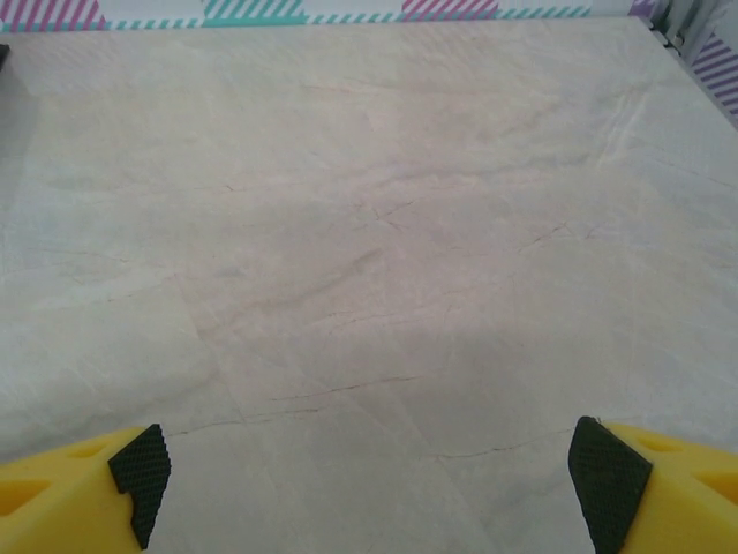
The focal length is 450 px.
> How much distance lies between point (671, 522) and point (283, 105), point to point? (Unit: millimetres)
That's roughly 303 mm.
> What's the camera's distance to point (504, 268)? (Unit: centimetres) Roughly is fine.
Somewhere near 22 cm.
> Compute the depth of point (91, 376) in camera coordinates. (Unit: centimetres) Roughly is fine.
19 cm, roughly.
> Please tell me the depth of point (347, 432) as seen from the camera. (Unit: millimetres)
176 mm from the camera.
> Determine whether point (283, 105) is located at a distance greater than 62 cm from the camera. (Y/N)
N.
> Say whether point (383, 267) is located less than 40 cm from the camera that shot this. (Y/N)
Y.
